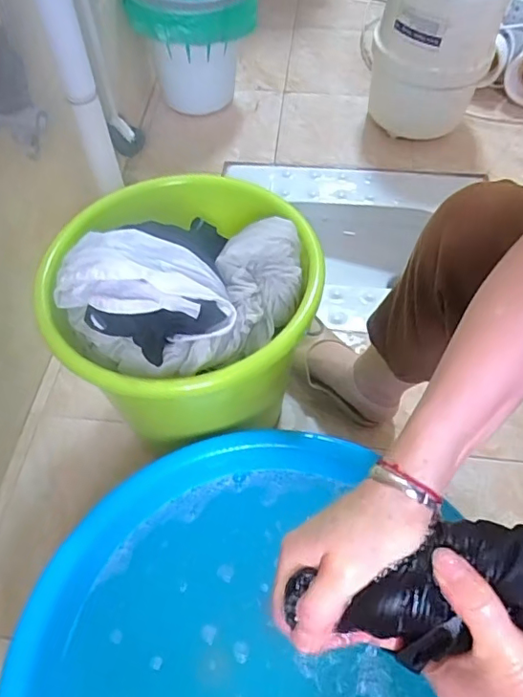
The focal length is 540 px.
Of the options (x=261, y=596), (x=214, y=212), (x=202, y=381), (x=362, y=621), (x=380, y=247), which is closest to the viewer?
(x=362, y=621)

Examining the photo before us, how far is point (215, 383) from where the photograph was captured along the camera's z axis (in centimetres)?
52.9

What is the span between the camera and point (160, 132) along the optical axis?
118.0 cm

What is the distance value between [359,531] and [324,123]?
111.5 cm

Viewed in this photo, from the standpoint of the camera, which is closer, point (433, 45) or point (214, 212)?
point (214, 212)

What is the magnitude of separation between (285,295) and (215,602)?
347mm

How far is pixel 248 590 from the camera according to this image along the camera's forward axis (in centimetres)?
58.5

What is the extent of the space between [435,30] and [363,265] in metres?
0.45

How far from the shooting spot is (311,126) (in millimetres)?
1218

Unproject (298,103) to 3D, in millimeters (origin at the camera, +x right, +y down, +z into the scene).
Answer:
(88, -578, 1259)

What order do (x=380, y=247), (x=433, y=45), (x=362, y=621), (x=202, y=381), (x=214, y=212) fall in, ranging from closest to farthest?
(x=362, y=621), (x=202, y=381), (x=214, y=212), (x=433, y=45), (x=380, y=247)

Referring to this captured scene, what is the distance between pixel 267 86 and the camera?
1294mm

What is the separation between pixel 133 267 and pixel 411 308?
0.27 m

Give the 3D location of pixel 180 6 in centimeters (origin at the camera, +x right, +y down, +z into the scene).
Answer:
(-15.0, -62.9, 97.5)

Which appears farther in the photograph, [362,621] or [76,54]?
[76,54]

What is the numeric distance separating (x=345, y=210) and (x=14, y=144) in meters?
0.66

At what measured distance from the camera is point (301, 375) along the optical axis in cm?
84.6

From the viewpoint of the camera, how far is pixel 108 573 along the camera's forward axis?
23.35 inches

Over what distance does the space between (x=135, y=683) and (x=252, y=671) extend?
0.12 m

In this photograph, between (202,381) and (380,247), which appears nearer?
(202,381)

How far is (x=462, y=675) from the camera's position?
0.29 metres

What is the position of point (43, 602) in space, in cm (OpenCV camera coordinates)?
(-22.5, 26.2, 56.0)

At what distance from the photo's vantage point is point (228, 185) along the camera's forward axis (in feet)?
2.18
